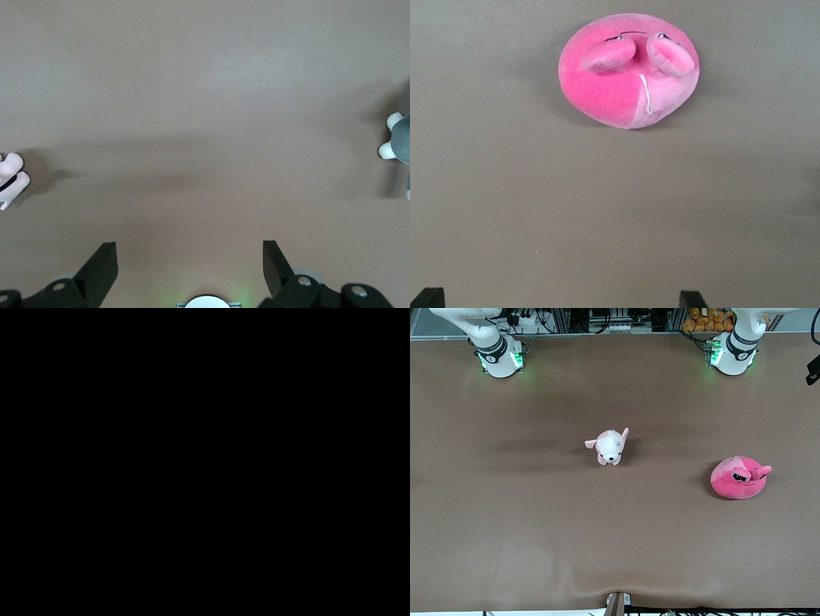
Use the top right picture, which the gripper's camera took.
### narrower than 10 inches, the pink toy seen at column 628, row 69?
yes

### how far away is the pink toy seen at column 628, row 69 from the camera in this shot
18.1 inches.

